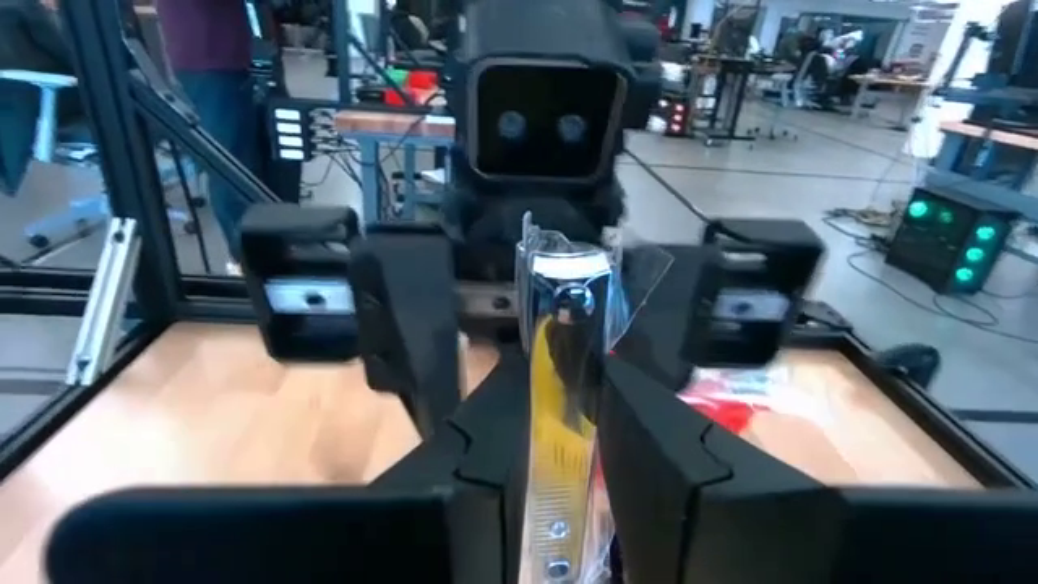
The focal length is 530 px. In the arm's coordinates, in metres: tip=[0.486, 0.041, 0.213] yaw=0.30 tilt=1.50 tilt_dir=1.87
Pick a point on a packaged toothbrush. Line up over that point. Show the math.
Packaged toothbrush: pixel (558, 373)
Spot straight below the gripper: (568, 378)
Gap right in the image ≈ -0.003 m
Gap up in the image ≈ -0.007 m
Image right, in the arm's axes = (cos(yaw), sin(yaw)) = (cos(0.30), sin(0.30)) = (0.955, 0.296)
Image up, in the arm's axes = (-sin(yaw), cos(yaw)) = (-0.296, 0.955)
Move = gap right × image right + gap up × image up = -0.003 × (0.955, 0.296) + (-0.007) × (-0.296, 0.955) = (-0.001, -0.008) m
New position = tip + move = (0.486, 0.041) + (-0.001, -0.008) = (0.485, 0.033) m
Distance to move = √((-0.001)² + (-0.008)²) = 0.008 m
Already lined up (within 0.02 m)? 0.008 < 0.02, so yes
